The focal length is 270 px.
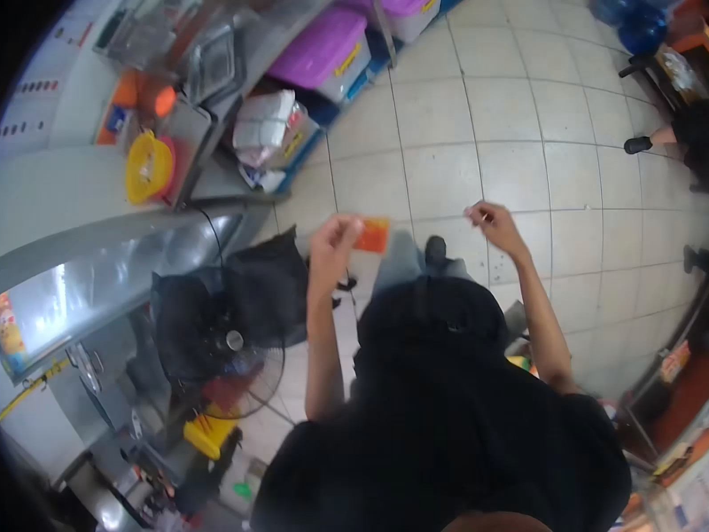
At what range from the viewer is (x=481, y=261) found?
138.3 centimetres

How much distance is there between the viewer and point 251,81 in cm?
63.9

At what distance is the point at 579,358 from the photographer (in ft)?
4.754

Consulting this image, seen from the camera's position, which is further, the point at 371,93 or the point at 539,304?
the point at 371,93

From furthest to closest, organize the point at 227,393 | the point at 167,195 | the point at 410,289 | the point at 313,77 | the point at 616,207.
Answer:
the point at 227,393 → the point at 616,207 → the point at 313,77 → the point at 167,195 → the point at 410,289

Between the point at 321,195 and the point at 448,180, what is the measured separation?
708 millimetres

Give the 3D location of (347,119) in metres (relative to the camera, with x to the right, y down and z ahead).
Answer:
(-0.061, -0.825, 1.385)

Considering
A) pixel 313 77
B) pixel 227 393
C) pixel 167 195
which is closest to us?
pixel 167 195

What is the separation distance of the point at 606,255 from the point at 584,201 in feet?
1.451

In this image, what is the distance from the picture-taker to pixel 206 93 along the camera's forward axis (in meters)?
0.649

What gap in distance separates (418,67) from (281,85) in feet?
2.570

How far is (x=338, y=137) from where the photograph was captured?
4.647ft

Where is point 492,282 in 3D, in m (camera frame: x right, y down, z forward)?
(0.780, 0.090, 1.413)

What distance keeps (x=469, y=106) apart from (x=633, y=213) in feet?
4.473

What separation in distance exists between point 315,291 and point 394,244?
54.1cm

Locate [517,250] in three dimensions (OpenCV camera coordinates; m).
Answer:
(0.279, -0.030, 0.409)

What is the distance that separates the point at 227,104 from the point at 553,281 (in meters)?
1.831

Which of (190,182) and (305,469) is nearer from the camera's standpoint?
(305,469)

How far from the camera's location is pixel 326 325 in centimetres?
42.2

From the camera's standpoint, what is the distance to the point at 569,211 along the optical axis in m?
1.208

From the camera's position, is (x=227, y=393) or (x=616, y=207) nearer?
(x=616, y=207)

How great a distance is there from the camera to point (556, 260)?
4.260ft

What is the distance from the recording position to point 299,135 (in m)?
1.120
